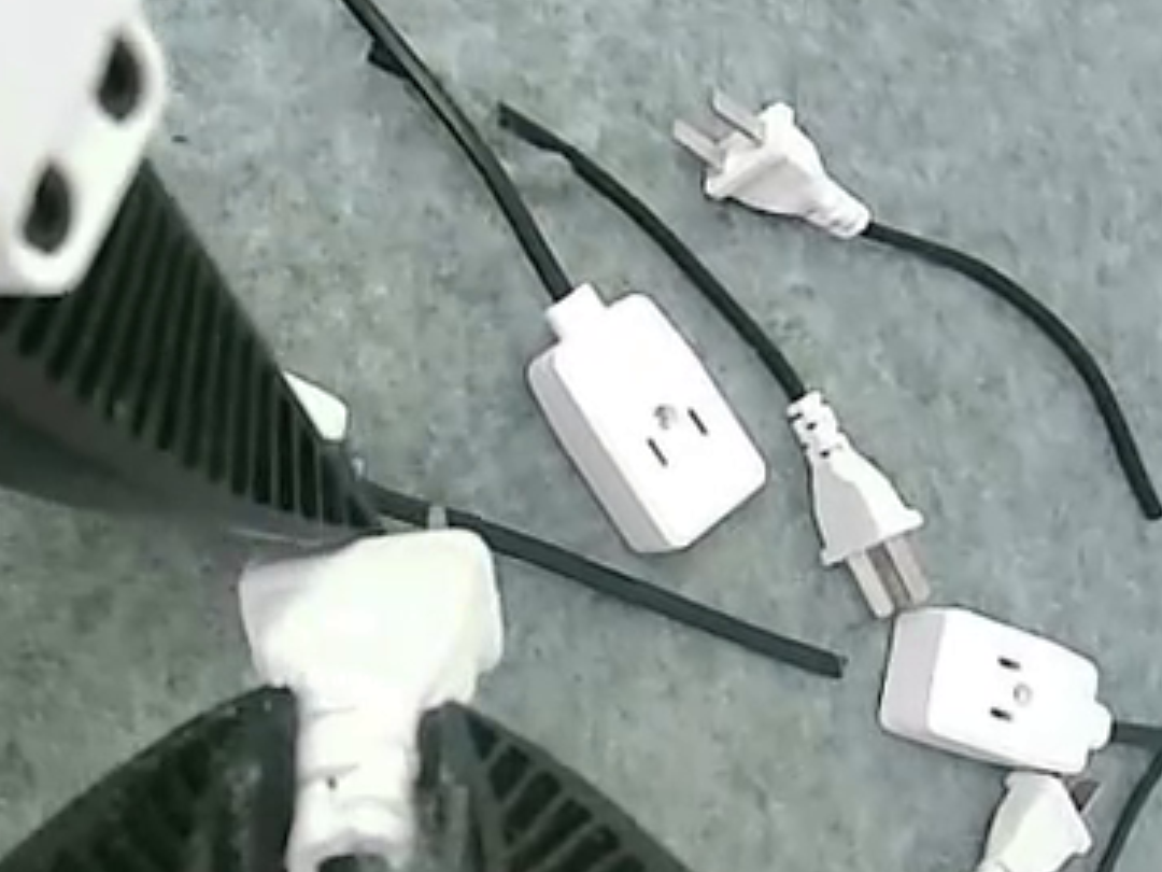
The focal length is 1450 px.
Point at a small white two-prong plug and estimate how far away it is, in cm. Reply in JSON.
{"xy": [763, 166], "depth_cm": 32.6}
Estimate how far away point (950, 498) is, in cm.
35.9
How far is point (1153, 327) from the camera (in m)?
0.394
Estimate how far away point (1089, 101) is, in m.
0.393
